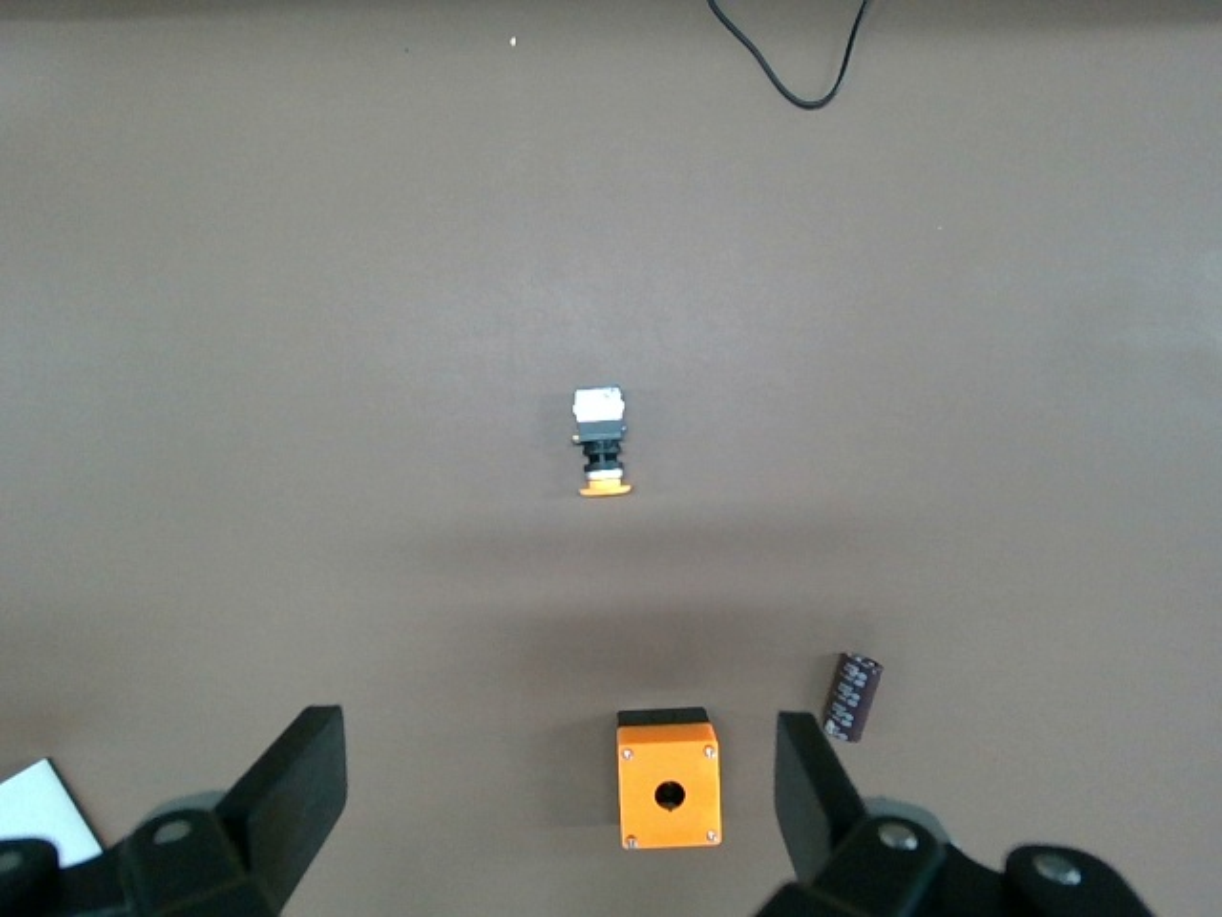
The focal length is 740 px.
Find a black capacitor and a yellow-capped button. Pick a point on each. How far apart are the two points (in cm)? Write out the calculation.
Black capacitor: at (852, 692), depth ≈ 57.0 cm
Yellow-capped button: at (606, 449), depth ≈ 54.7 cm
Offset across the image ≈ 26.7 cm
Depth offset = 57.0 - 54.7 = 2.3 cm
Total distance = √(offset across the image² + depth offset²) = √(26.7² + 2.3²) = 26.8 cm
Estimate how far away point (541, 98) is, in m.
0.551
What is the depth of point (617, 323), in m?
0.564
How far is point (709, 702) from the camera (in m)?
0.587
